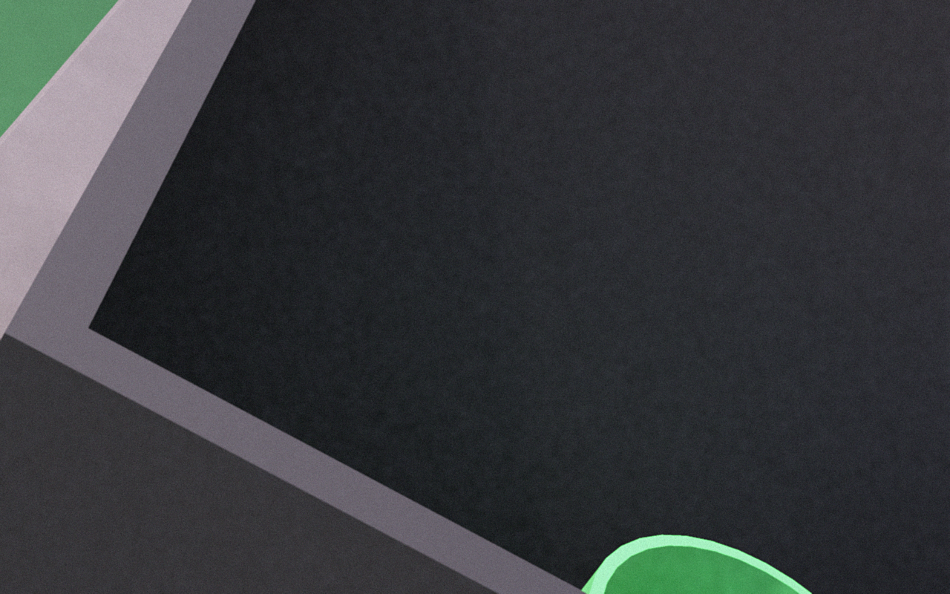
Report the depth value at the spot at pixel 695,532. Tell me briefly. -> The distance between the lens and the spot at pixel 695,532 is 67.0 cm.
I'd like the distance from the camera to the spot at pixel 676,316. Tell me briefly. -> The spot at pixel 676,316 is at a depth of 63.4 cm.
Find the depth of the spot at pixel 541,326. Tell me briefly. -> The distance from the camera to the spot at pixel 541,326 is 64.2 cm.
